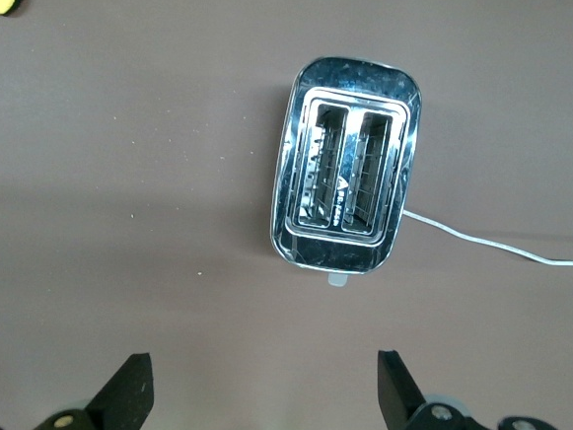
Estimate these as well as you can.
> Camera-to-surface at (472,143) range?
About 61.9cm.
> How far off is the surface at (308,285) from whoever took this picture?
It's roughly 64.9cm from the lens.
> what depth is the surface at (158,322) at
Around 65.2cm.
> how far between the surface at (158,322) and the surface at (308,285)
It comes to 26.5cm.
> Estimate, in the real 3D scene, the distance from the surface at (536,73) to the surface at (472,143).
Roughly 14.6cm in a straight line.
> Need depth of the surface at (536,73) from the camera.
About 60.4cm from the camera.
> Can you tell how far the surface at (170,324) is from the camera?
It's 65.3cm away.
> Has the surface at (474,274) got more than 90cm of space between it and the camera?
no
